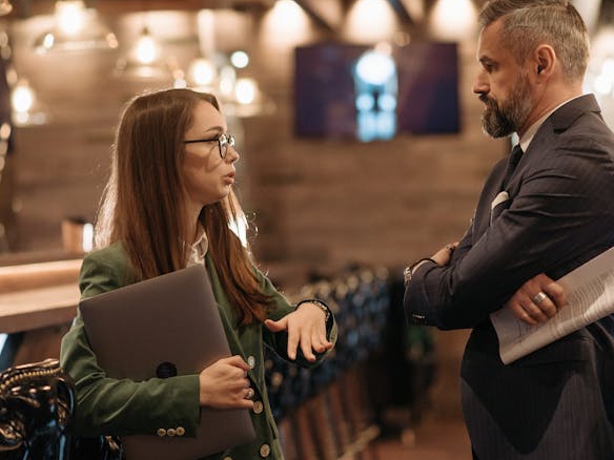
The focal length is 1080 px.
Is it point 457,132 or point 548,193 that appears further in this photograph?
point 457,132

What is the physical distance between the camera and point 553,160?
196 cm

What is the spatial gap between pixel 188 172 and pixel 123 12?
21.3 ft

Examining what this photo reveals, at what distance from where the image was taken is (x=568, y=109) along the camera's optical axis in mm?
2043

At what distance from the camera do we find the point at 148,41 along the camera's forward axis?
19.7ft

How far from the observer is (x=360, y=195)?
8.46 metres

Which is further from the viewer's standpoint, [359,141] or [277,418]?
[359,141]

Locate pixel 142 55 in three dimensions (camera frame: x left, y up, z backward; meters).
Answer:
(0.92, 0.98, -6.03)

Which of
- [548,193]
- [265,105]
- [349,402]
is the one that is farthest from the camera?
[265,105]

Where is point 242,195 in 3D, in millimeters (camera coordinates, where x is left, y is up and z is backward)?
(490, 259, -8184)

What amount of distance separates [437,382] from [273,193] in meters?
1.95

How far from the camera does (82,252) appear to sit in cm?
552

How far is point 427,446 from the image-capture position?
7.19m

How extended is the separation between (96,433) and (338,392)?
14.3 feet

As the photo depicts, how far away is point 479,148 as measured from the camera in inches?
324

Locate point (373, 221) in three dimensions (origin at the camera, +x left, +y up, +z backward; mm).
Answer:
(-522, 70, -8453)

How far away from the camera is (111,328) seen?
1.77 meters

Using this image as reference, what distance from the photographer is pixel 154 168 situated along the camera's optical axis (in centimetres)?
192

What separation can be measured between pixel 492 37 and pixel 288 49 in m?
6.48

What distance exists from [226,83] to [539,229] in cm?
582

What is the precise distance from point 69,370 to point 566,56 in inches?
43.5

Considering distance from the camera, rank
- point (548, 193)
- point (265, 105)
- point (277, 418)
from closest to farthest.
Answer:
point (548, 193) < point (277, 418) < point (265, 105)

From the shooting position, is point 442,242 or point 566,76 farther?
point 442,242
